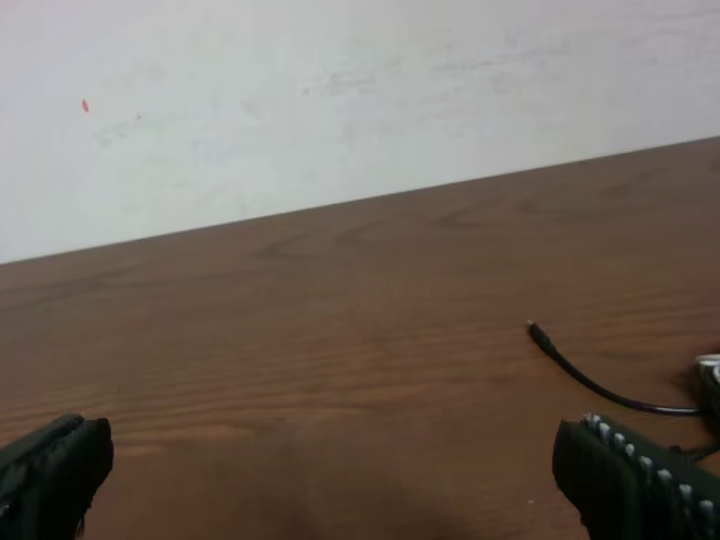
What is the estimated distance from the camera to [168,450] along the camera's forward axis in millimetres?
313

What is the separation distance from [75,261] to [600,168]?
0.663m

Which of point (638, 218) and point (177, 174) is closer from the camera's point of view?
point (638, 218)

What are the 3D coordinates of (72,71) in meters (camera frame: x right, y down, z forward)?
(-0.311, -0.215, 0.509)

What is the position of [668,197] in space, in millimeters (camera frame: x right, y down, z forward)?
(331, -78, 536)

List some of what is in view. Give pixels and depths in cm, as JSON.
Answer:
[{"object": "white wall", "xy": [305, 105], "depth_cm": 56.4}]

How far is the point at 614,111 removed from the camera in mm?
628

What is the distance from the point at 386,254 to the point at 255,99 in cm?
23.6

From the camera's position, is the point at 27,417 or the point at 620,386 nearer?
the point at 620,386

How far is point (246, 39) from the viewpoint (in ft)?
1.711

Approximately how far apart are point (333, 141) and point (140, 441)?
0.399m

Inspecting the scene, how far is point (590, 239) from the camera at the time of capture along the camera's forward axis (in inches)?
18.95

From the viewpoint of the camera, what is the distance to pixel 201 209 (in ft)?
1.981

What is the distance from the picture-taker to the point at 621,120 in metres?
0.636

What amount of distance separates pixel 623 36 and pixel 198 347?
1.933 feet

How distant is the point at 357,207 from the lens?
2.007 ft

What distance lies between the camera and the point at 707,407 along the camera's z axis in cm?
29.6
